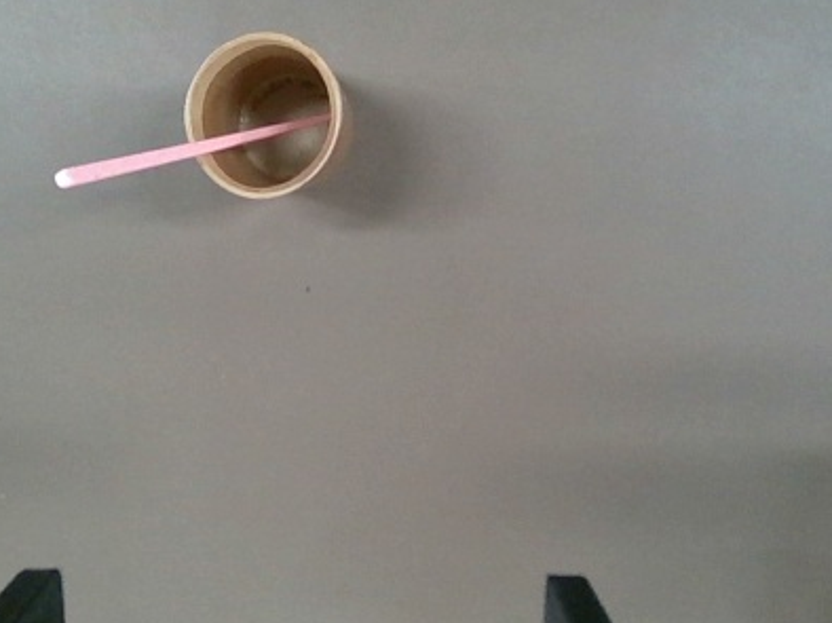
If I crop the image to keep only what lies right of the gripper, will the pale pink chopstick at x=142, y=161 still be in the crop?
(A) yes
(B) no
(B)
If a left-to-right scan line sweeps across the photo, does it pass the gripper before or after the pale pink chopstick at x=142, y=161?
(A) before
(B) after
(B)
